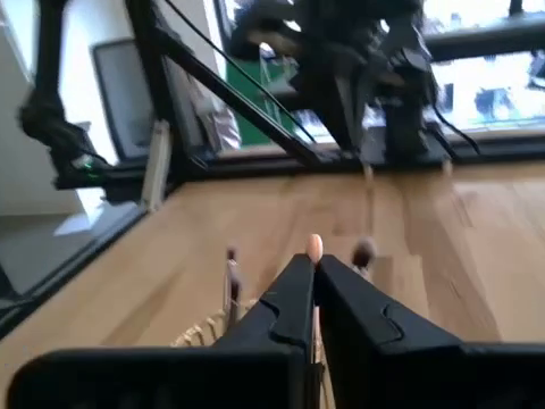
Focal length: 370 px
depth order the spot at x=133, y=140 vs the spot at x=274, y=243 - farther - The spot at x=133, y=140
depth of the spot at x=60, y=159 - 68.3 cm
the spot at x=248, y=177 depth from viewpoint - 61.4 cm
